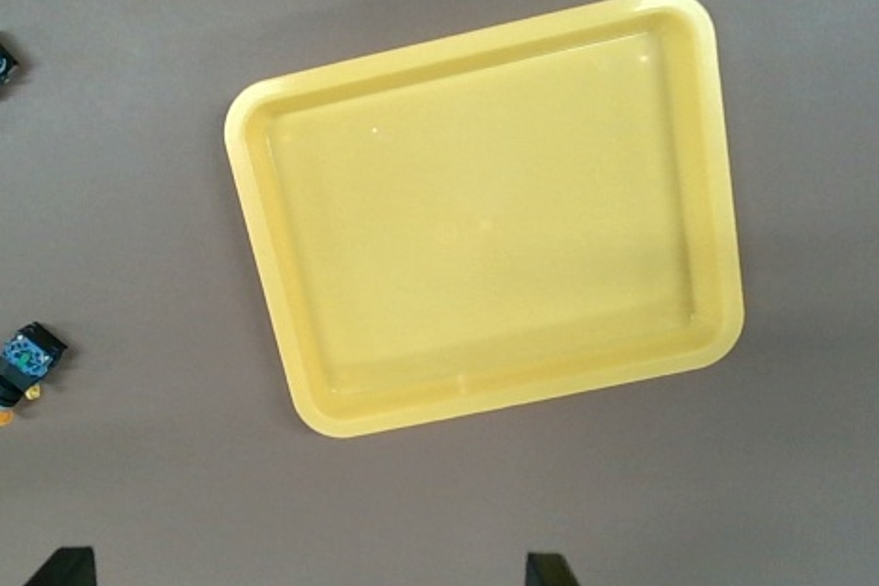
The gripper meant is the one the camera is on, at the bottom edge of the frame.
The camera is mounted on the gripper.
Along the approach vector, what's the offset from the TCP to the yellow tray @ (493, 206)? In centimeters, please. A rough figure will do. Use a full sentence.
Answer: In the gripper's forward direction, the gap from the tips to the yellow tray measures 38 centimeters.
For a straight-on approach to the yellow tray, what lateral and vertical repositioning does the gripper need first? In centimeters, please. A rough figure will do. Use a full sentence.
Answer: The end effector points straight at the yellow tray after shifting 11 centimeters to the right and 9 centimeters up.
